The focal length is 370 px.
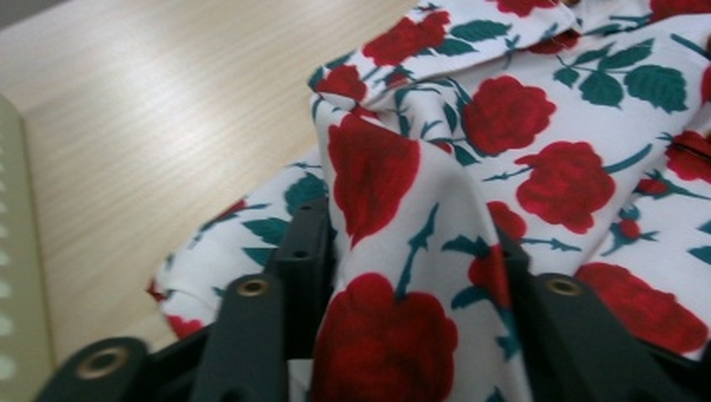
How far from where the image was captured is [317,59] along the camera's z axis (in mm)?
199

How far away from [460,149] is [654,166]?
0.182ft

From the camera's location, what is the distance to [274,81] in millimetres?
195

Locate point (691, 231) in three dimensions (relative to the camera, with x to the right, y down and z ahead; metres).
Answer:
(0.087, 0.008, 0.093)

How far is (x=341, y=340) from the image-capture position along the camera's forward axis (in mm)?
63

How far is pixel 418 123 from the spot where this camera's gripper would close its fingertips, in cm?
3.7

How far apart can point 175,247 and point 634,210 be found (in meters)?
0.15

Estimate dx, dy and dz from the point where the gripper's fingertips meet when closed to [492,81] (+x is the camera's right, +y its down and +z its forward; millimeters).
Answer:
(47, -58, 38)

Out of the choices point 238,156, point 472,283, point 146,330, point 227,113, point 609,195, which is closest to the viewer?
point 472,283

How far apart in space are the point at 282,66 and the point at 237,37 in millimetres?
54

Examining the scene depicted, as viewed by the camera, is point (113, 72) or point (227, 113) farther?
point (113, 72)

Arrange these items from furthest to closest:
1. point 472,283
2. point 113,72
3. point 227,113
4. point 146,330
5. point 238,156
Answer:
point 113,72
point 227,113
point 238,156
point 146,330
point 472,283

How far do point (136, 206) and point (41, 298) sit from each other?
0.153ft

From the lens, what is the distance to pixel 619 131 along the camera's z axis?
10.9 centimetres

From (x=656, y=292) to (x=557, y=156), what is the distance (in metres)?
0.04

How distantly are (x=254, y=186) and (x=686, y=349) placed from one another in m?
0.14

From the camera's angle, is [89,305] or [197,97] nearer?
[89,305]

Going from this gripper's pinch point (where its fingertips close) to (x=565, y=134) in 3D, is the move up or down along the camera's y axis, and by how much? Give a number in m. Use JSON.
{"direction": "up", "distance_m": 0.029}

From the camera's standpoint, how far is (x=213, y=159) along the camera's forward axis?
0.17 m

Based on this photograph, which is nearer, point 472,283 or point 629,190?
point 472,283

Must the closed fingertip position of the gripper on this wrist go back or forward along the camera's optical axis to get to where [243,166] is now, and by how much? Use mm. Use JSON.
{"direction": "forward", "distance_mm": 48}

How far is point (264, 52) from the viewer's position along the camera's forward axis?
0.703 ft

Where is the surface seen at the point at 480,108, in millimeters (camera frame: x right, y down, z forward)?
(49, -37, 142)

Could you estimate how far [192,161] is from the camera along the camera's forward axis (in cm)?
16.9

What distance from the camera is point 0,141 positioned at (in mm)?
178

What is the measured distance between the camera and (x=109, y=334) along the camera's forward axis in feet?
0.41

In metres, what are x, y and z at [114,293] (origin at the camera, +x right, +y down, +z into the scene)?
(-0.089, 0.034, 0.134)
